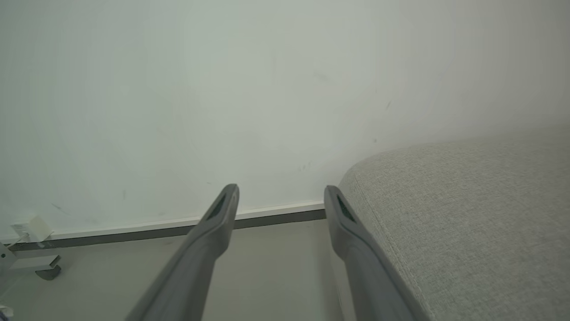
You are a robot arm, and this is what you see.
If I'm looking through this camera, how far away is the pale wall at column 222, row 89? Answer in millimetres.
~513 mm.
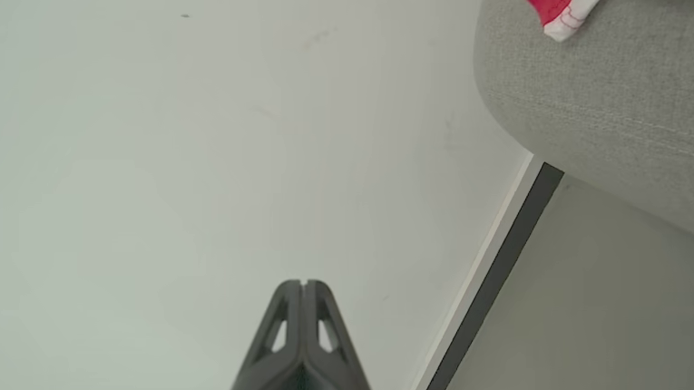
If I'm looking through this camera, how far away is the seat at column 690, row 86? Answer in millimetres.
~201 mm.
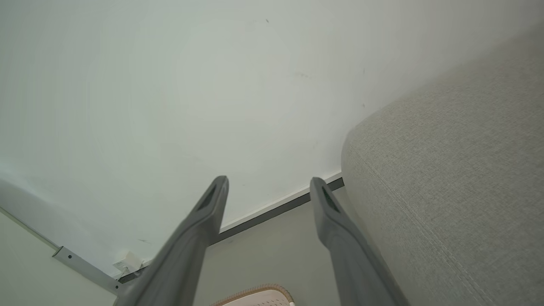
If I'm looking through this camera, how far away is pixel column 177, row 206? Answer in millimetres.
~817 mm.
